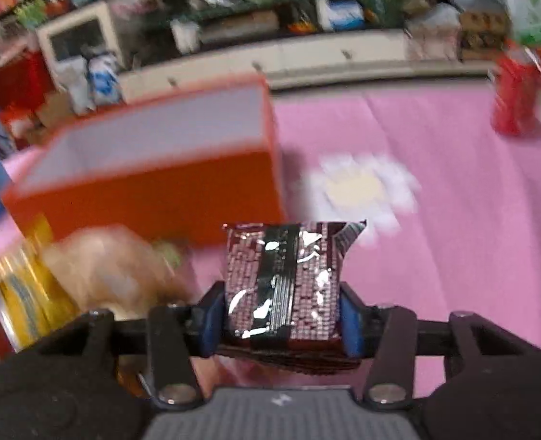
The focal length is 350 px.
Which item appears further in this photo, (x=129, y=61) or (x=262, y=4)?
(x=129, y=61)

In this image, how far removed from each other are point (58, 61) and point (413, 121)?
1.884m

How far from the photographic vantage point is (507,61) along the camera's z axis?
1.111ft

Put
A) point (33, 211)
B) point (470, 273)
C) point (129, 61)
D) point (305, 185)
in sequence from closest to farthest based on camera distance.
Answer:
point (470, 273) → point (33, 211) → point (305, 185) → point (129, 61)

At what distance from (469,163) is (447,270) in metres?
0.167

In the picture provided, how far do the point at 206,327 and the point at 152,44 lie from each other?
6.031 ft

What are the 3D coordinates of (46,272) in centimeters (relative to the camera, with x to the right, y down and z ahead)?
(-17.0, 4.2, 23.2)

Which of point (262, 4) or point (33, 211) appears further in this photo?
point (262, 4)

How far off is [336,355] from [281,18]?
1.651m

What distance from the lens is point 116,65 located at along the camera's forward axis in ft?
5.070

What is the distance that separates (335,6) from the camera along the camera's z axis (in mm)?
1327

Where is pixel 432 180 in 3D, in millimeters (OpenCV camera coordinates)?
(171, -41, 352)

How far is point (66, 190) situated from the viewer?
279 millimetres

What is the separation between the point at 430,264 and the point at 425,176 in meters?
0.126

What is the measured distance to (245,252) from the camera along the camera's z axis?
0.132 meters

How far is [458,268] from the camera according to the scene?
26.3cm

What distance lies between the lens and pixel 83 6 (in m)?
1.379

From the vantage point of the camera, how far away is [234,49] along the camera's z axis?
1.440 meters

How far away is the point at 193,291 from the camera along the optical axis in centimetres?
29.1

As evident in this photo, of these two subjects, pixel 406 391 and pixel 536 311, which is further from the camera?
pixel 536 311

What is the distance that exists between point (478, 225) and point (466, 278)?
0.217 ft

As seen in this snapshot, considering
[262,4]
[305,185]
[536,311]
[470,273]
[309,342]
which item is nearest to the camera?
[309,342]

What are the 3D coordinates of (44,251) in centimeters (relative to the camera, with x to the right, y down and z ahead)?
(-17.6, 2.6, 23.9)
